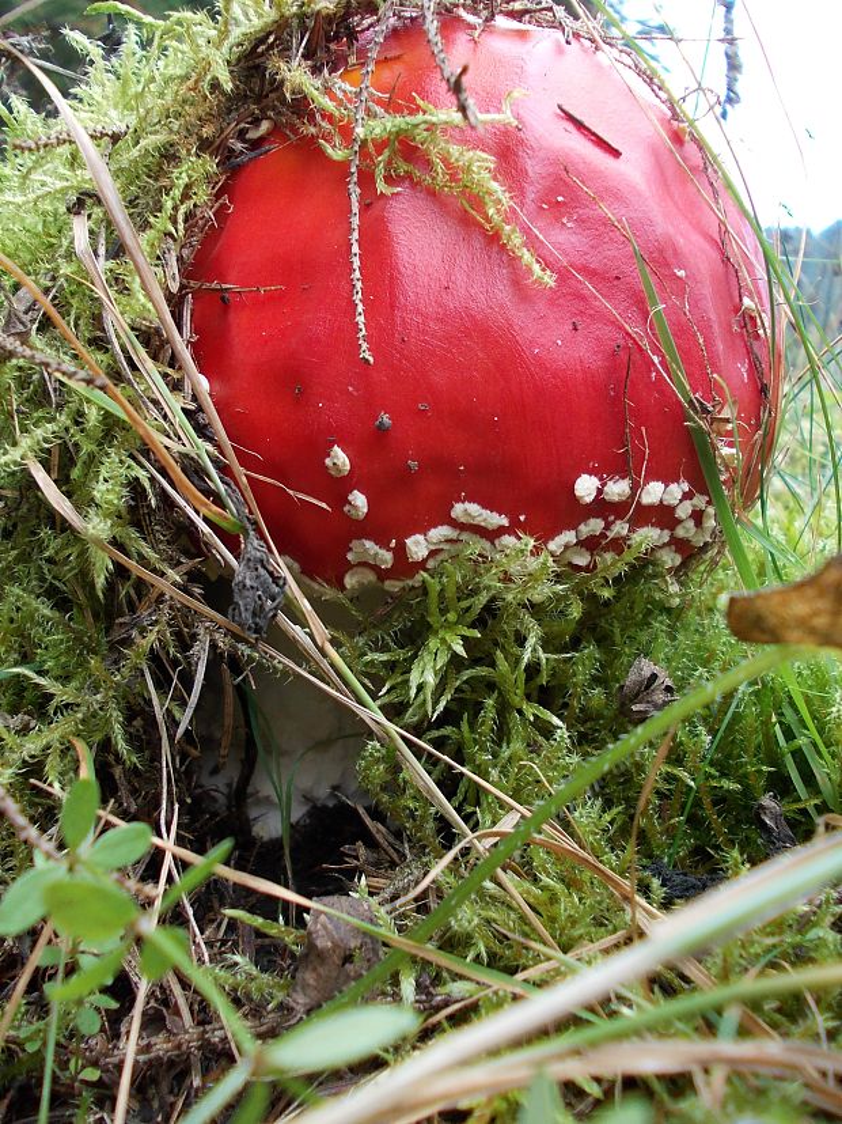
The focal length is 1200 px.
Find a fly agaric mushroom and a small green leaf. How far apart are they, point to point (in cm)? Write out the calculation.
Fly agaric mushroom: at (485, 326), depth ≈ 18.6 cm
Small green leaf: at (338, 1039), depth ≈ 10.9 cm
Offset across the image ≈ 8.2 cm
Depth offset = 18.6 - 10.9 = 7.7 cm
Distance = sqrt(offset across the image^2 + depth offset^2) = sqrt(8.2^2 + 7.7^2) = 11.2 cm
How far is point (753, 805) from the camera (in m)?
0.20
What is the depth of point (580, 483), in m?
0.19
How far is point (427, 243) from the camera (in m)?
0.19
